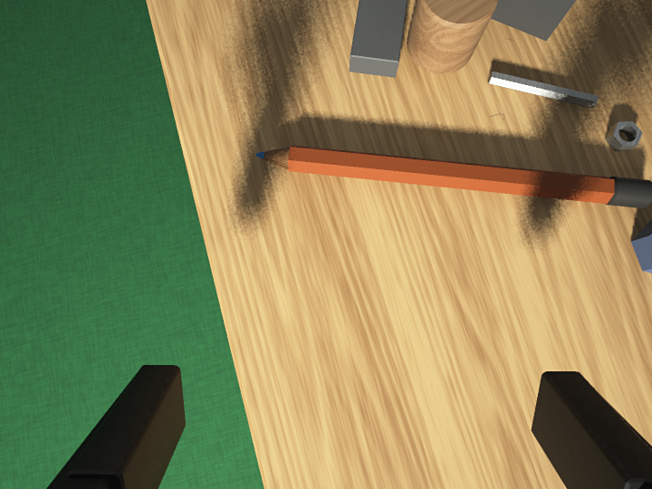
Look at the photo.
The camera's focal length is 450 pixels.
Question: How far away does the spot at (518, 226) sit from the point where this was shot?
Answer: 17 centimetres.

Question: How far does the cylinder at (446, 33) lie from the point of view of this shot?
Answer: 15 centimetres.

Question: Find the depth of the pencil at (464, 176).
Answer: 16 centimetres.

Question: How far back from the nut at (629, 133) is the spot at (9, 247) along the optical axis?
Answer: 80 centimetres.

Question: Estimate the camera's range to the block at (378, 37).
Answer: 17 centimetres.

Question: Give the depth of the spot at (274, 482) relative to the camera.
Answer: 15 centimetres.

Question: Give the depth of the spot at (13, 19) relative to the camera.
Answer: 108 centimetres.

